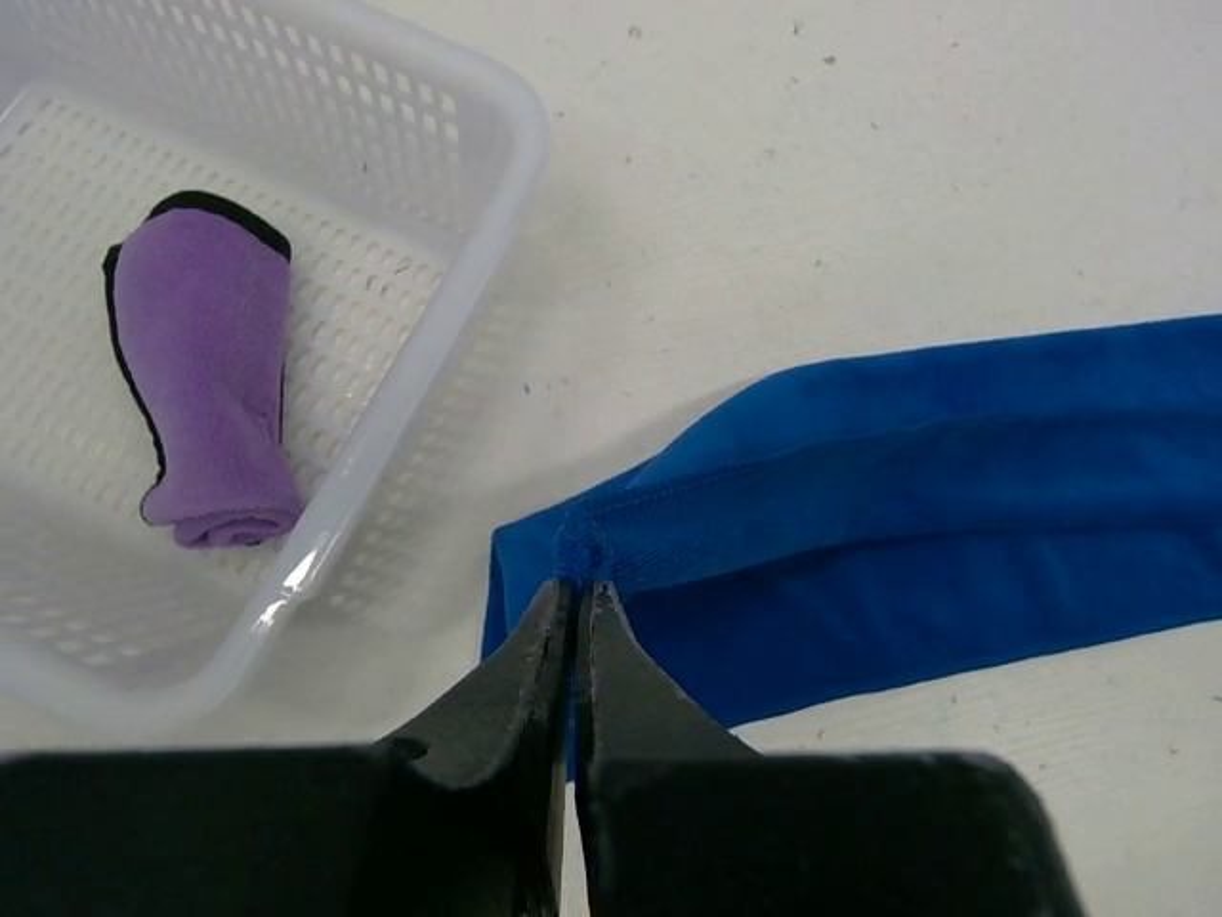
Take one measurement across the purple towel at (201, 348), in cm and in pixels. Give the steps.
True size ≈ 14.9 cm
Opposite edges: (193, 191), (211, 544)
Apparent size = √((211 − 193)² + (544 − 191)²) = 353 px
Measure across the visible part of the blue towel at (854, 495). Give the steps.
True size ≈ 14.5 cm
Opposite edges: (825, 364), (896, 684)
Apparent size = √((896 − 825)² + (684 − 364)²) = 328 px
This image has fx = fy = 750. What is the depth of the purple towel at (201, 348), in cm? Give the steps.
Distance from the camera = focal length × true size ÷ apparent size = 750 × 14.9 ÷ 353 = 31.7 cm
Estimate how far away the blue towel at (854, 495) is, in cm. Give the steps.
Distance from the camera = focal length × true size ÷ apparent size = 750 × 14.5 ÷ 328 = 33.2 cm
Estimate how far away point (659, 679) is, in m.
0.093
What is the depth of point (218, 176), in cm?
37.8
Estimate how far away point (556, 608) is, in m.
0.122
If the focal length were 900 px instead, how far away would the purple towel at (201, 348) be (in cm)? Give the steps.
Distance from the camera = focal length × true size ÷ apparent size = 900 × 14.9 ÷ 353 = 38.0 cm
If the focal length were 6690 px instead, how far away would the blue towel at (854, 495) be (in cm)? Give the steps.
Distance from the camera = focal length × true size ÷ apparent size = 6690 × 14.5 ÷ 328 = 295.7 cm
